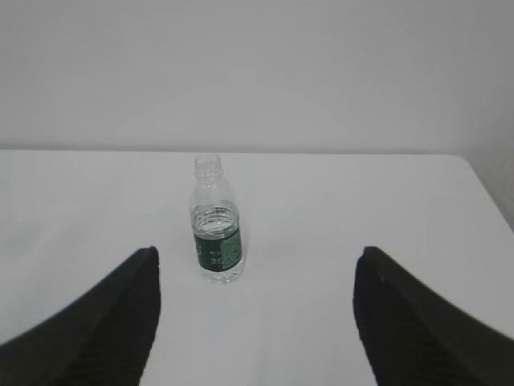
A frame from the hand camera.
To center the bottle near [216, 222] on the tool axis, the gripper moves 0.04 m left and 0.16 m down.
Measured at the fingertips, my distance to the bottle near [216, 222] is 0.34 m.
